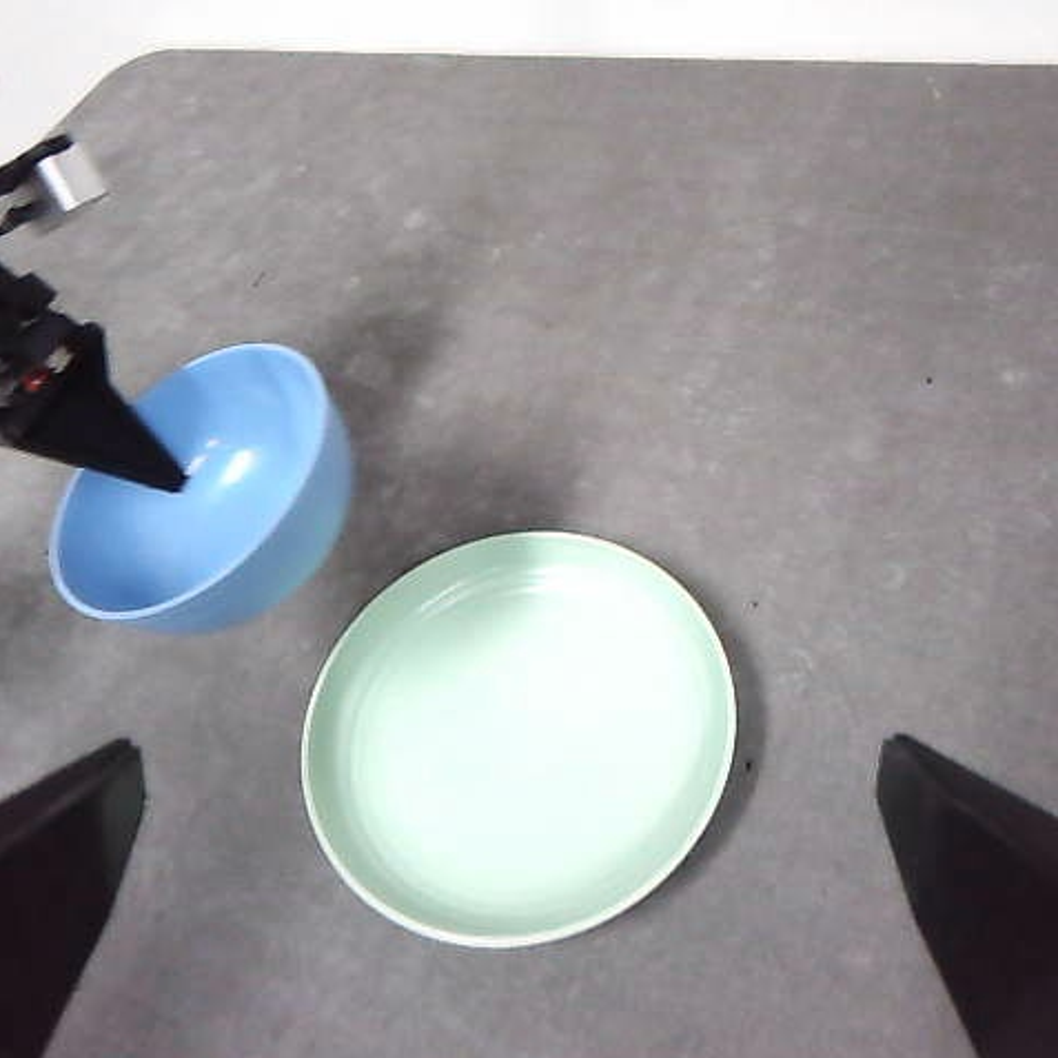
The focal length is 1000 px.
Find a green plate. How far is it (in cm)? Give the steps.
Location: (520, 748)
Endpoints: (361, 896), (675, 582)
Size in the image = √((675 - 361)² + (896 - 582)²) = 444 px
True size ≈ 19.8 cm
Depth = focal length × true size / size in the image = 1000 × 19.8 / 444 = 44.6 cm
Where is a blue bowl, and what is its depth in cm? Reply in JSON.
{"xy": [209, 544], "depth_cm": 45.3}
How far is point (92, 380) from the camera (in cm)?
41.3
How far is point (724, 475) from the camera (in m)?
0.530
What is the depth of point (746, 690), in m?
0.458
